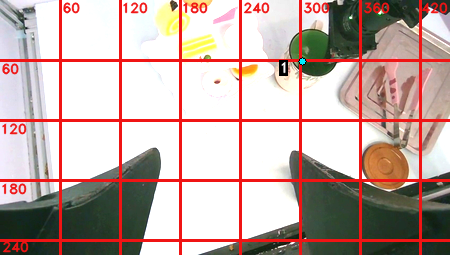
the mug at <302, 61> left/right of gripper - right
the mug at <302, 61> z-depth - 454 mm
